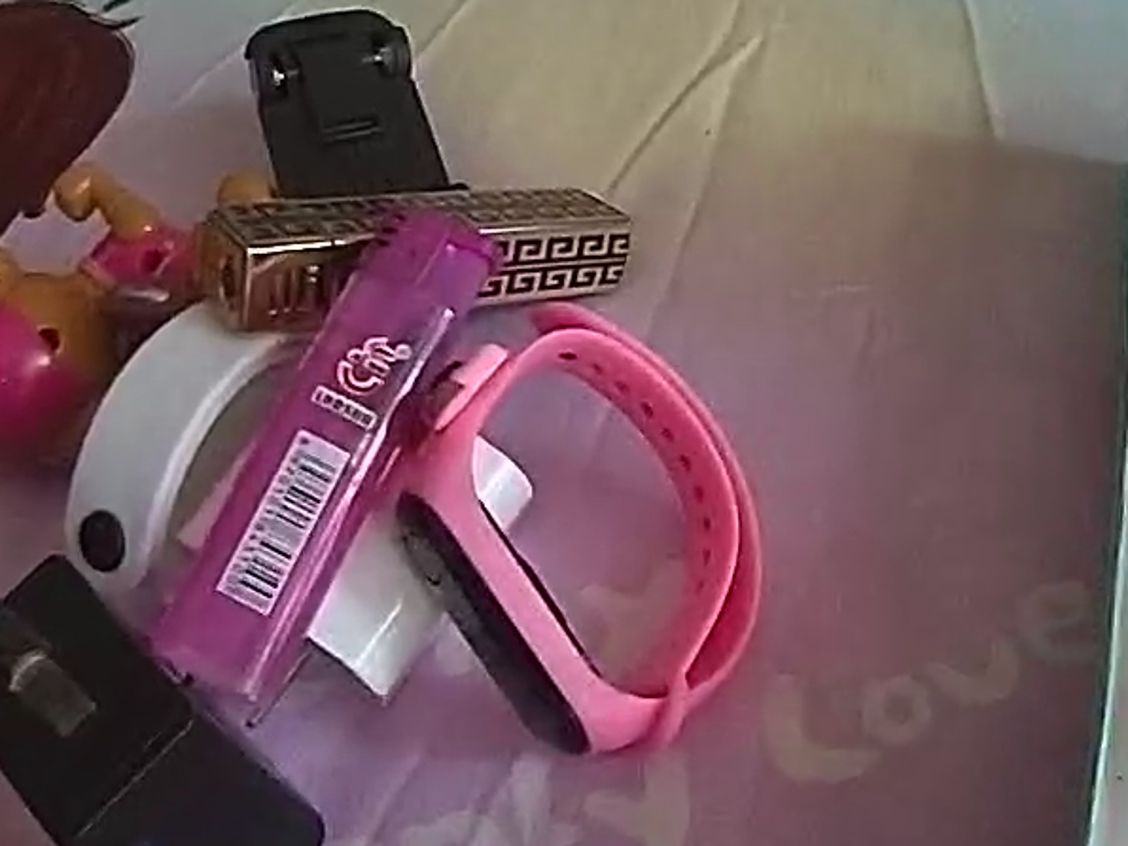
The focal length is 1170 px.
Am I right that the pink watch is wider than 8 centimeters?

no

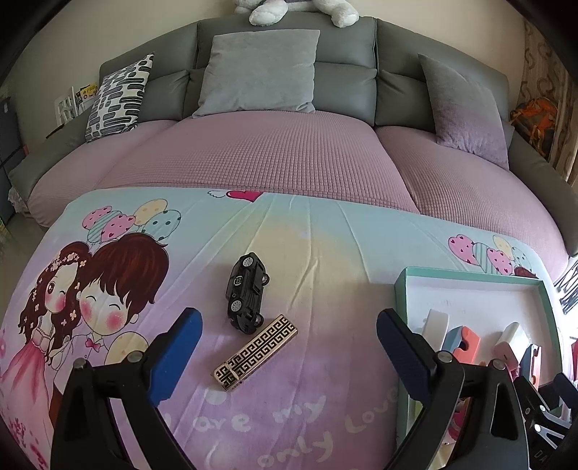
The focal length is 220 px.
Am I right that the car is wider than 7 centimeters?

no

